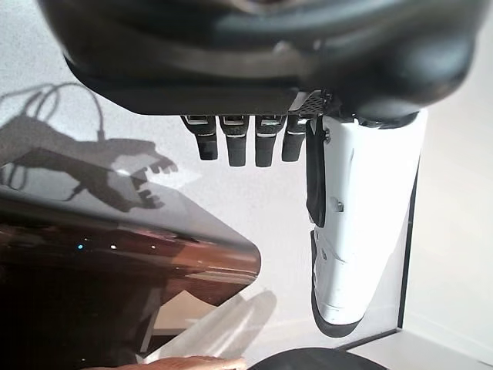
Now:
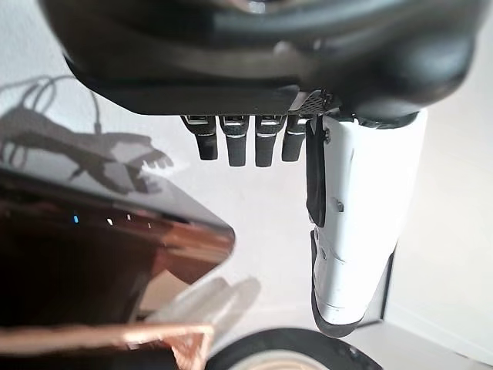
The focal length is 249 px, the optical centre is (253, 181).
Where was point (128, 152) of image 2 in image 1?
[133, 161]
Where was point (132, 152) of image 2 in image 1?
[138, 161]
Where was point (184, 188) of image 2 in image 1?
[195, 198]
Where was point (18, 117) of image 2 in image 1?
[19, 125]
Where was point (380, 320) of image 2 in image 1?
[399, 329]
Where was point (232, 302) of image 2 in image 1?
[248, 318]
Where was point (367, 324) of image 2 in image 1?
[385, 335]
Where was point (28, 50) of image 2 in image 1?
[30, 56]
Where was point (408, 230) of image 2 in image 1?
[425, 234]
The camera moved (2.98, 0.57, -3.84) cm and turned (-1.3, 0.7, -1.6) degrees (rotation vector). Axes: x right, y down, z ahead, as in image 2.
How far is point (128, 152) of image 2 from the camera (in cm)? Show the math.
Same point in image 1: (133, 161)
Lens distortion: small
With the camera's turn undone = (133, 161) rotated by (1.3, -0.7, 1.6) degrees = (130, 152)
Shift in x = 130 − 128 = 2 px, too small to triangulate
Depth ≈ 58.2 cm
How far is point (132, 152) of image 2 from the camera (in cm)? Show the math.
Same point in image 1: (138, 161)
Lens distortion: small
With the camera's turn undone = (138, 161) rotated by (1.3, -0.7, 1.6) degrees = (135, 152)
Shift in x = 135 − 132 = 3 px, too small to triangulate
Depth ≈ 58.9 cm
